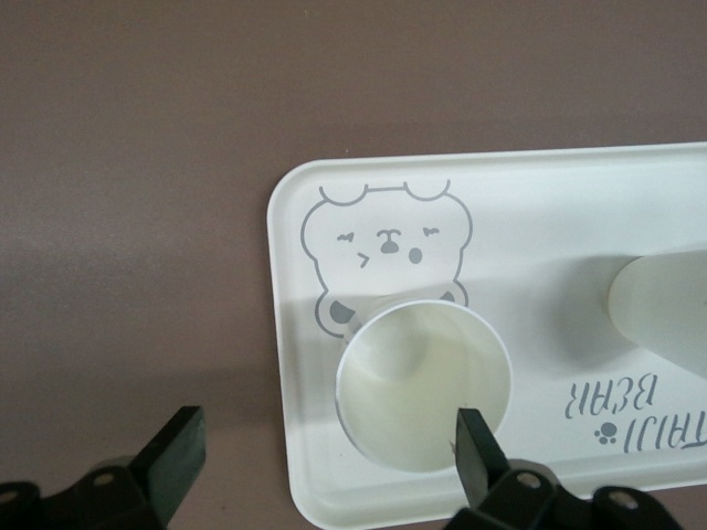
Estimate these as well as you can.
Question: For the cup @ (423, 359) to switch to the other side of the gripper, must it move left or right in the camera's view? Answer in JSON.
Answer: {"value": "left"}

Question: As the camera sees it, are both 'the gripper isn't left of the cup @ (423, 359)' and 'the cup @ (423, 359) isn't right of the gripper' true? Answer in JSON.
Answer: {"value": "no"}

